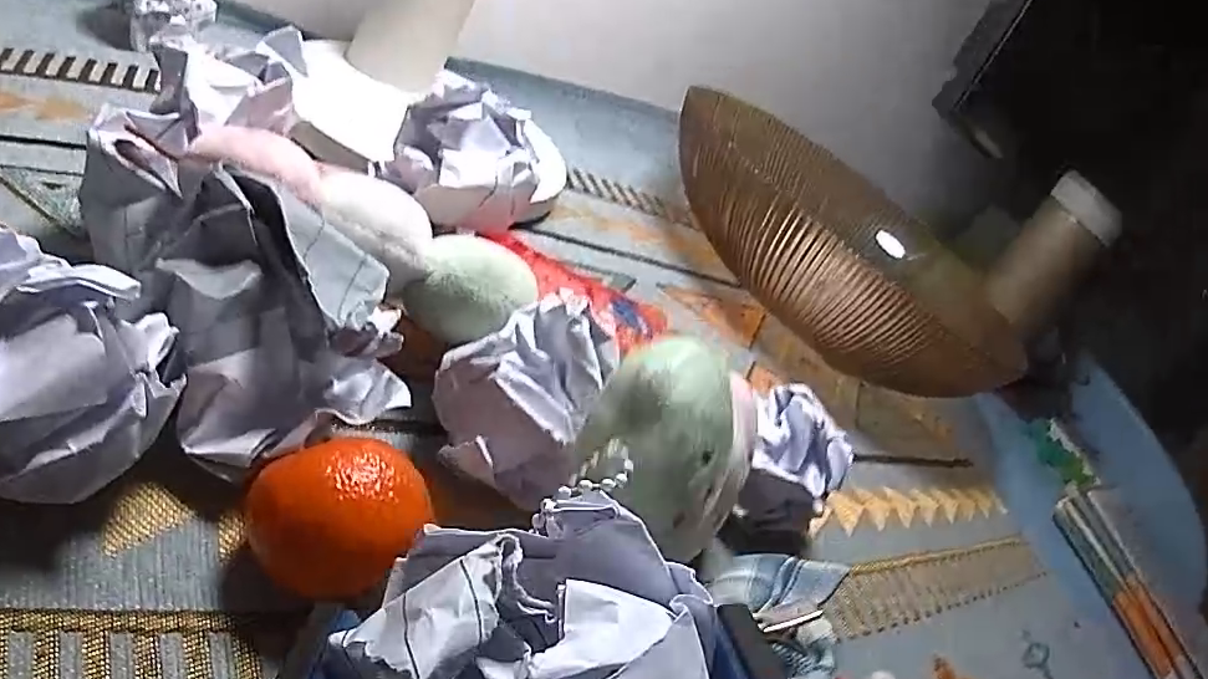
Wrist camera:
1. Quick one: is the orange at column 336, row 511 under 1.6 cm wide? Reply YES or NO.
NO
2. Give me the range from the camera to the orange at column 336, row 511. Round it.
15 cm
